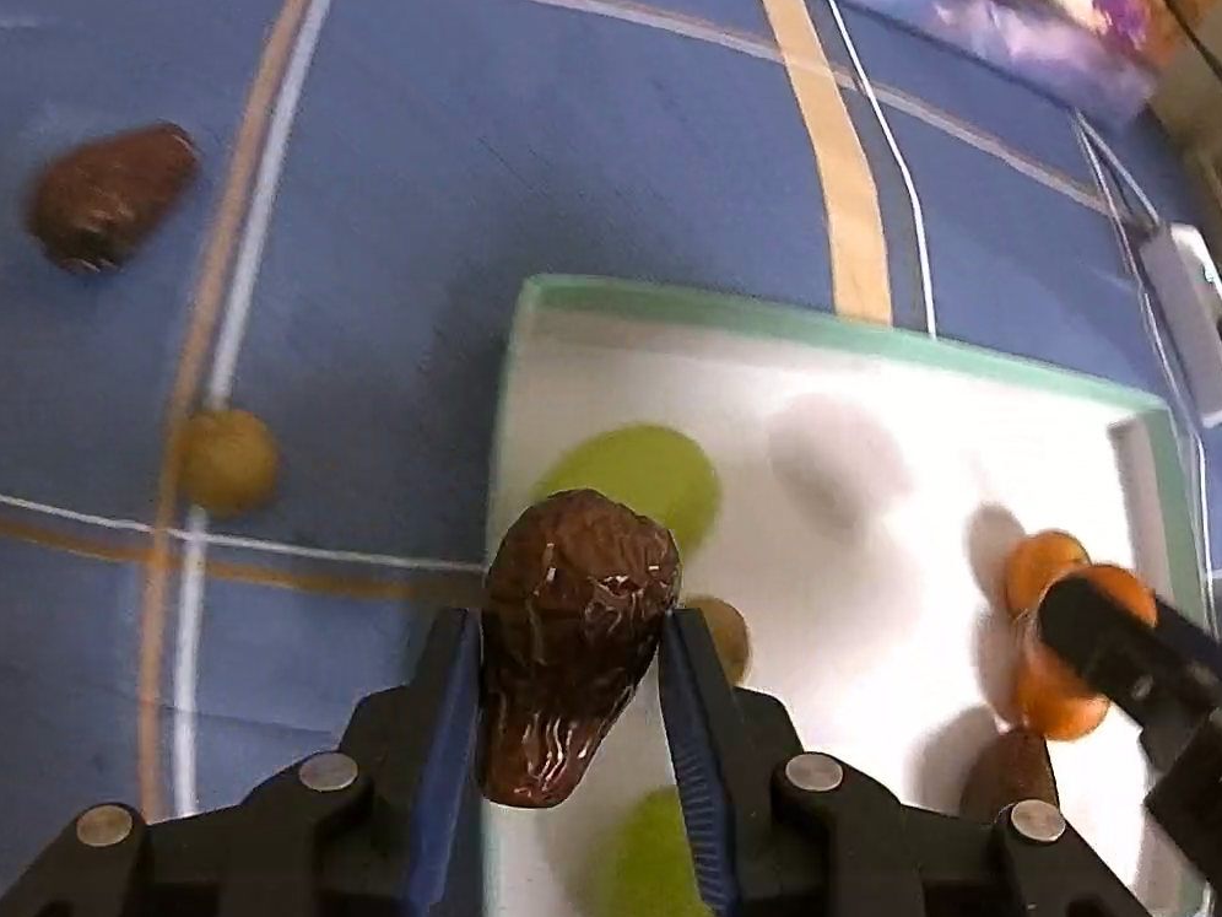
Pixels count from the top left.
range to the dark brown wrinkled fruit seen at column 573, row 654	11.3 cm
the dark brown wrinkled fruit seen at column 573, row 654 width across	2.8 cm
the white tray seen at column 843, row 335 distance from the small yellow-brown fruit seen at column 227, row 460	17.6 cm
